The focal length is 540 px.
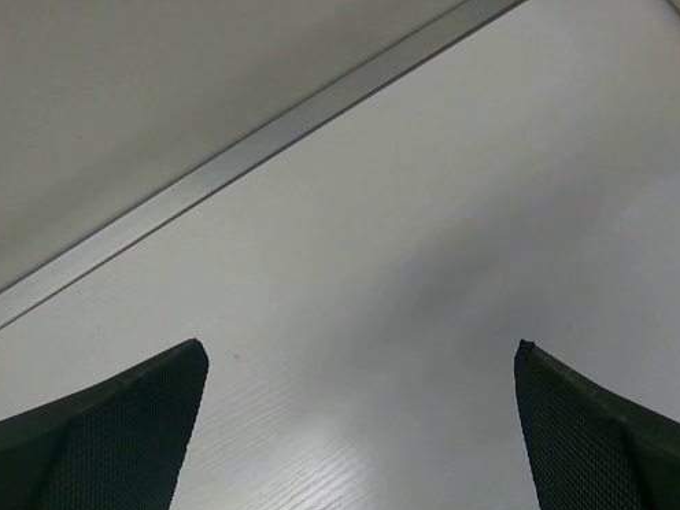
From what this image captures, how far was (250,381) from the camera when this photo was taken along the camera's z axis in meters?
0.345

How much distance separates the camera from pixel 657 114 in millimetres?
367

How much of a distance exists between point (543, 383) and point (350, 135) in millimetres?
292

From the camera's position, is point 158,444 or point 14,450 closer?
point 14,450

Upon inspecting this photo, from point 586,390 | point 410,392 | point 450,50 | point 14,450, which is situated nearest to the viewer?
point 14,450

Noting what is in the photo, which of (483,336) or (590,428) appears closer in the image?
(590,428)

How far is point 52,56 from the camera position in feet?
0.863

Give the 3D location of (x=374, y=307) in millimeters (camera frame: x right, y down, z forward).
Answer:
(23, 35, 351)

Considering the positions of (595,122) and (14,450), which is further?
(595,122)

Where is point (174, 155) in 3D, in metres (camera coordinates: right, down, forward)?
(-0.108, -0.064, 0.365)

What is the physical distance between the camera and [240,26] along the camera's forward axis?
0.308 m

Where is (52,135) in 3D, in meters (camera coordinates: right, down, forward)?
(-0.152, -0.063, 0.301)

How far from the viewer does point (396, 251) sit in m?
0.359

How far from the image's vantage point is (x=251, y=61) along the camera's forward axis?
333 millimetres

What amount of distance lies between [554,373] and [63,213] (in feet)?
1.083

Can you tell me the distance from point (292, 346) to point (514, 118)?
0.218 meters

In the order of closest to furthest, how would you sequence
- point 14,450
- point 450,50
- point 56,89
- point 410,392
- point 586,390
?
1. point 14,450
2. point 586,390
3. point 56,89
4. point 410,392
5. point 450,50

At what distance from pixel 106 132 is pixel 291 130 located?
0.401ft

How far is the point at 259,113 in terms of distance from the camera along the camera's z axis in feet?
1.238

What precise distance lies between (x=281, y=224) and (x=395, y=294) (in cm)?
9.0

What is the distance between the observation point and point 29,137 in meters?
0.294

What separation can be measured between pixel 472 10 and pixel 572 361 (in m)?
0.261

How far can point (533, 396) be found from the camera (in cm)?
12.3
